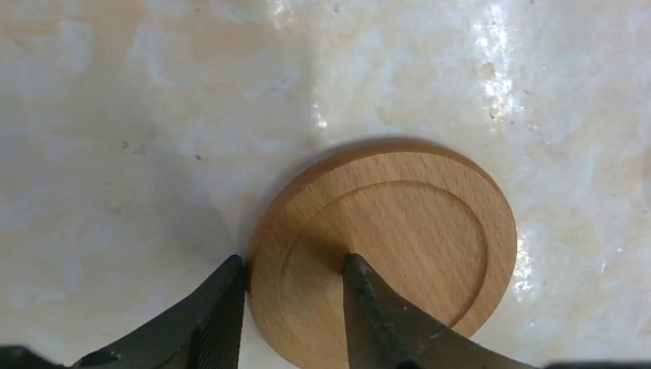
[request] Calculate the distance from the spot at 641,122 to the pale marbled table @ 38,105.
[reply] 0.180 metres.
[request] Calculate the distance from the spot at 564,201 to the spot at 287,266.
[reply] 0.096 metres.
[request] Calculate the distance from the spot at 173,332 to the spot at 192,70.
[reply] 0.070 metres.
[request] Calculate the distance from the spot at 535,152 to the spot at 224,78.
[reply] 0.099 metres.
[request] From where this photo was taken, how far away is the pale marbled table @ 38,105?
[reply] 0.119 metres.
[request] Give me the depth of the spot at 173,332.
[reply] 0.083 metres.
